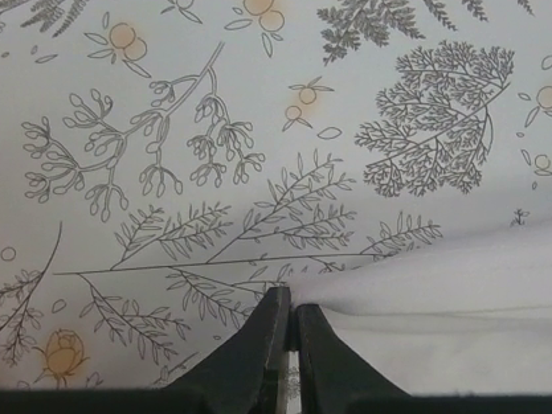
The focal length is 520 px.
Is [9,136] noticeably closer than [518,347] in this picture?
No

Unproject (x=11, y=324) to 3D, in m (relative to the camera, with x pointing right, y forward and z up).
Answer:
(-0.111, 0.218, -0.049)

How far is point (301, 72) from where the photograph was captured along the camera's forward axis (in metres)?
0.211

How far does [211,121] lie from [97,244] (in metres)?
0.069

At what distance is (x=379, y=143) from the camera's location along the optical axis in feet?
0.681

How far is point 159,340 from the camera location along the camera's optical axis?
8.36 inches

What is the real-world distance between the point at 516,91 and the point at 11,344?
0.231 metres

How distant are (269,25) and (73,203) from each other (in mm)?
108

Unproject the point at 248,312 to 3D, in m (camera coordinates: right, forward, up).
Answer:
(-0.011, 0.210, -0.043)

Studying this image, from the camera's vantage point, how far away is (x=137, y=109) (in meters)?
0.216

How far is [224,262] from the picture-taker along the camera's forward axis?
0.211 metres

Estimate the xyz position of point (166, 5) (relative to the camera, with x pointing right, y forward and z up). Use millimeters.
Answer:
(-44, 216, 81)

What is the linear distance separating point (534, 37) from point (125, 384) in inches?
8.52

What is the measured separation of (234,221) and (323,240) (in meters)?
0.037

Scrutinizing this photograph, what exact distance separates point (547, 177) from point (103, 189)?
178 mm

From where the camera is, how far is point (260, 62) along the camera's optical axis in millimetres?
212

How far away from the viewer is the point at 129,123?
0.709ft

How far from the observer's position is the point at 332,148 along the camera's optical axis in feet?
0.685

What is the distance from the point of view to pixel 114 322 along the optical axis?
0.214 metres
